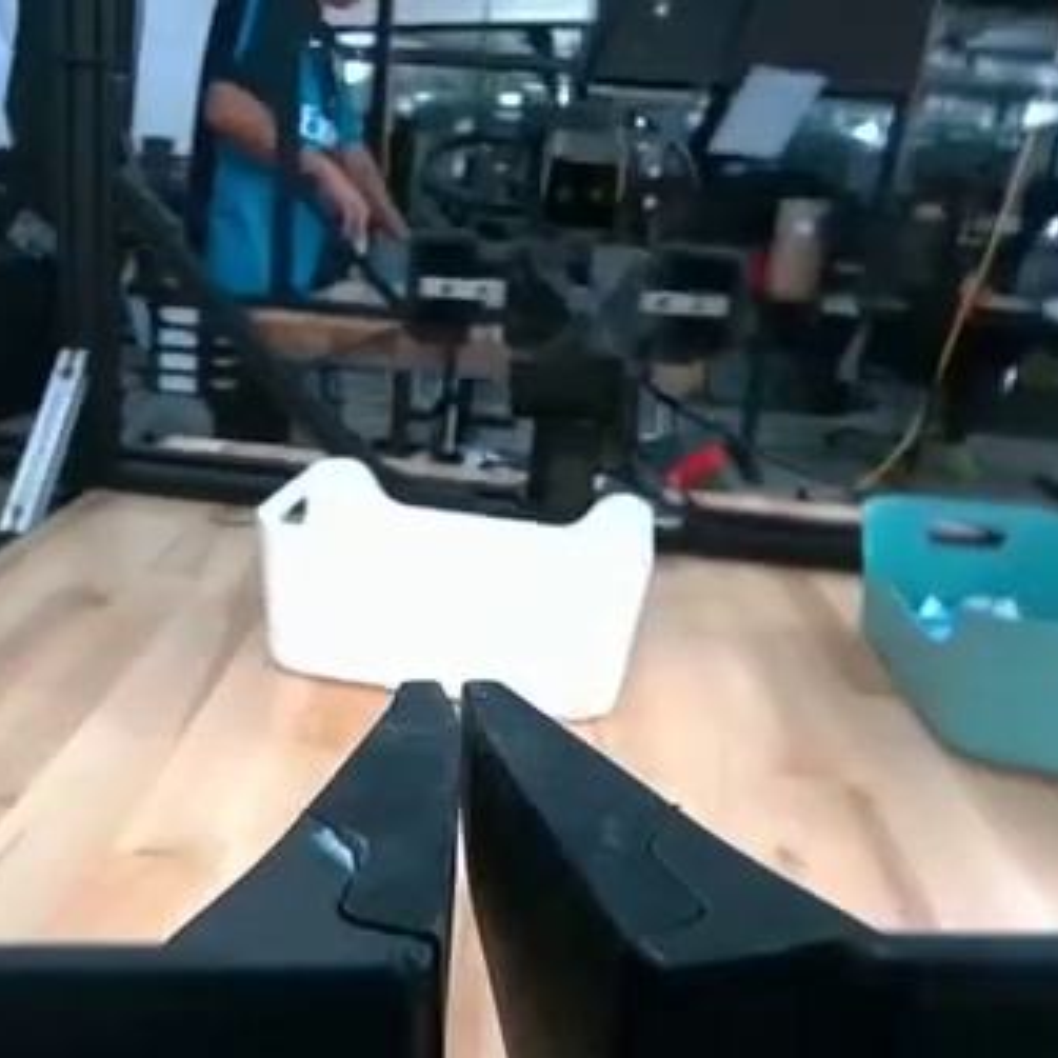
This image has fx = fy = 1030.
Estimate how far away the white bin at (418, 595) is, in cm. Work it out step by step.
Physical span ≈ 18.0 cm
Edge pixels: (263, 563), (638, 613)
Span in the image = √((638 − 263)² + (613 − 563)²) = 378 px
Depth = focal length × physical span ÷ span in the image = 1030 × 18.0 ÷ 378 = 49.0 cm
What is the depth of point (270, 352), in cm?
77.2
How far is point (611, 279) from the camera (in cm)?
54.6
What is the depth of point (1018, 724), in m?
0.469
